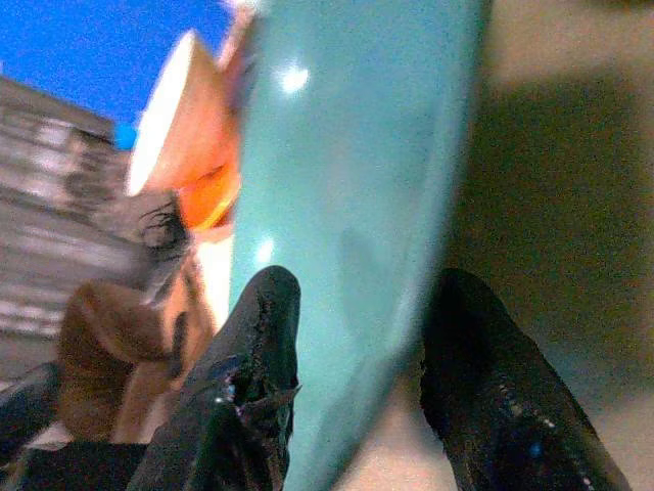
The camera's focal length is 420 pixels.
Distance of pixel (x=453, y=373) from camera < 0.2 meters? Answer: yep
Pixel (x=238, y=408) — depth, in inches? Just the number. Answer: 2.4
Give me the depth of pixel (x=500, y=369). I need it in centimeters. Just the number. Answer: 6.4
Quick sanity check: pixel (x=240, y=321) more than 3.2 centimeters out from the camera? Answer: yep
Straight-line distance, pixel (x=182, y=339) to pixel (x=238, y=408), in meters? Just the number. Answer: 0.828
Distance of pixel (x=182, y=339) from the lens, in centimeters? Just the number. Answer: 82.6
